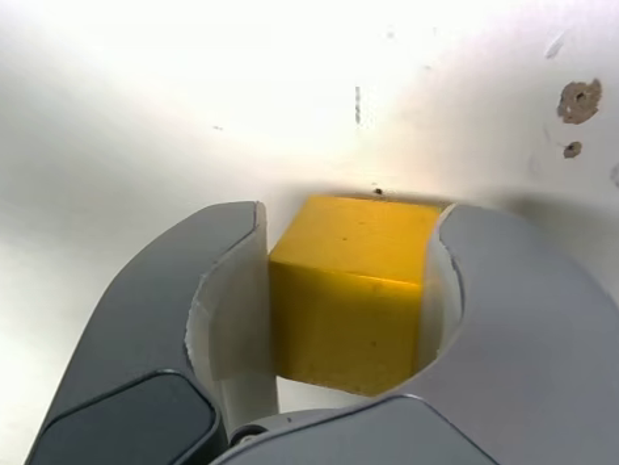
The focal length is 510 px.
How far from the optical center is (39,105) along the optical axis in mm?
202

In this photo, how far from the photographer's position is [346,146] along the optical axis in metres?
0.178

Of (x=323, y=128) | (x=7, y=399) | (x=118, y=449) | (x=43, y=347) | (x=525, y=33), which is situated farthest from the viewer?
(x=7, y=399)

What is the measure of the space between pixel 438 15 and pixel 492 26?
15mm

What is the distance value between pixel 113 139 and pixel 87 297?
91 millimetres

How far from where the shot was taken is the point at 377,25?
158 millimetres

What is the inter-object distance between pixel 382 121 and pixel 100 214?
0.130 metres

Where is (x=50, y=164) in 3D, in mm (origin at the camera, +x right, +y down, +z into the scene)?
(-113, -29, 215)

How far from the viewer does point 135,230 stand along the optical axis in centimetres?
22.0

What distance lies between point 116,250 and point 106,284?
0.075 ft

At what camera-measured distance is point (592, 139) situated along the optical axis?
0.159m

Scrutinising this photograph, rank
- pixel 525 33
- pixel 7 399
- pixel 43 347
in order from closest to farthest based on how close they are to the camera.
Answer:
pixel 525 33, pixel 43 347, pixel 7 399

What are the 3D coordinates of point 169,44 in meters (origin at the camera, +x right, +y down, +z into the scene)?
(-0.049, -0.065, 0.177)

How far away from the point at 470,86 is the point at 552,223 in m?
0.053

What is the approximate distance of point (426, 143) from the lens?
0.563 feet

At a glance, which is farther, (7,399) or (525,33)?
(7,399)

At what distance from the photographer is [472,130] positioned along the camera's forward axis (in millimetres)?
166

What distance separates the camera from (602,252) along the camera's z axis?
0.174m

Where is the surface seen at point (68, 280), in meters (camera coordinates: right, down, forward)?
(-0.121, 0.024, 0.246)

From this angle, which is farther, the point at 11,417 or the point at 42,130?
the point at 11,417

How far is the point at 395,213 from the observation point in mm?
152

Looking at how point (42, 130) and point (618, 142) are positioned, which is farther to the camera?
point (42, 130)

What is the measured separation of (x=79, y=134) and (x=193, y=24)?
7.0cm
